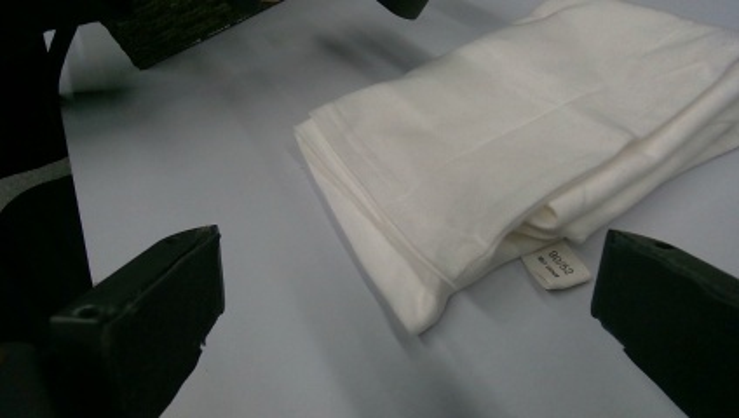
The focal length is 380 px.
[INFO] small sewn label position in the image: (556, 265)
